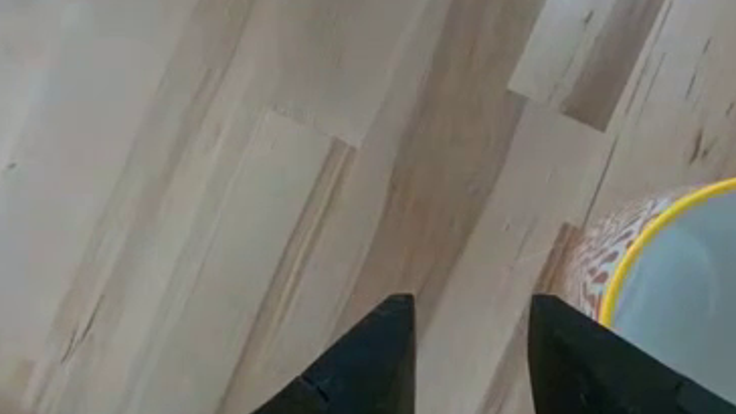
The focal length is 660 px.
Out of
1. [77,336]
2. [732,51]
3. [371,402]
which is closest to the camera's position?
[371,402]

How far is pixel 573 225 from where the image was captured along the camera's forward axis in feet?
0.856

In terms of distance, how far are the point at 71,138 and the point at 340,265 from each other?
12.4 cm

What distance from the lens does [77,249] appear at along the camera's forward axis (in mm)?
282

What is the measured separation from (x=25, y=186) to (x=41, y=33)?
64mm

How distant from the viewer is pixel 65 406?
28.2 centimetres

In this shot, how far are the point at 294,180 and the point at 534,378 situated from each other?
18.7cm

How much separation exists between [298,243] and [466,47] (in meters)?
0.106

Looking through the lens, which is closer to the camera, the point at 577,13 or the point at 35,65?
the point at 577,13

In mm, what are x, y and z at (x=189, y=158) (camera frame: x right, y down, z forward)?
(-73, -20, 277)

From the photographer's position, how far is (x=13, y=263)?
0.933 feet

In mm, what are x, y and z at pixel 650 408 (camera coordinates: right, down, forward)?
(29, 21, 65)

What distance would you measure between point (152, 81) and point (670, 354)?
24.0 cm

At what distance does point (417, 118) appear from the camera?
0.878ft

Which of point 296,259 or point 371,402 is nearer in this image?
point 371,402

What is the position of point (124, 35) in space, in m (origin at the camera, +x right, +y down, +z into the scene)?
(-0.100, -0.071, 0.280)

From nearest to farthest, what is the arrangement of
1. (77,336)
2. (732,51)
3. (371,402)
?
(371,402), (732,51), (77,336)

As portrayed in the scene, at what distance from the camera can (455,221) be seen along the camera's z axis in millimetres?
266

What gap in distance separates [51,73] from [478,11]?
179mm

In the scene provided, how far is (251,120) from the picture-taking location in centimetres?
27.5

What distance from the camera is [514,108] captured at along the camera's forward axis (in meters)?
0.264

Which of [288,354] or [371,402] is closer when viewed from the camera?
[371,402]

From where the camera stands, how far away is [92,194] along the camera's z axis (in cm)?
28.1
